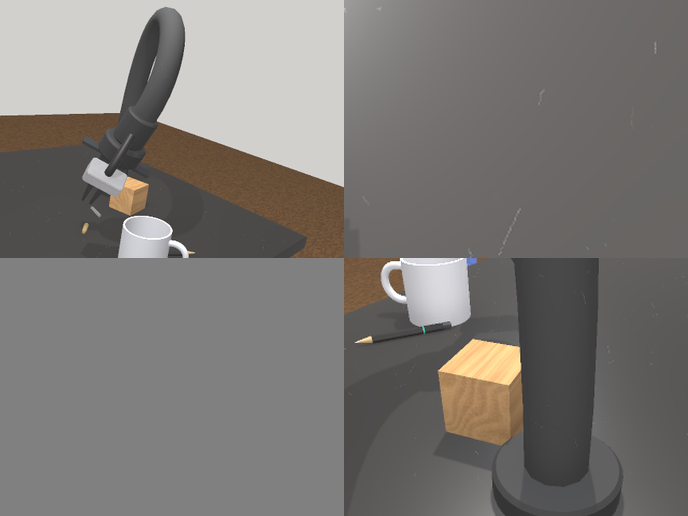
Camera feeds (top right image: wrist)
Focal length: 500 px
> Tell me how much more distant the point at x=578, y=168 is than the point at x=445, y=180.
A. 17 millimetres
B. 32 millimetres
B
> Give me the range from the camera to the point at x=609, y=69.
A. 68 millimetres
B. 137 millimetres
C. 194 millimetres
D. 97 millimetres
C
> What's the z-distance of the point at x=344, y=164 from the camera?
A. 153 millimetres
B. 324 millimetres
A
> From the camera, how far is the point at x=387, y=161?
A. 40 millimetres
B. 20 millimetres
C. 80 millimetres
D. 161 millimetres
D
> depth of the point at x=473, y=209
A. 189 millimetres
B. 378 millimetres
C. 94 millimetres
D. 47 millimetres
A
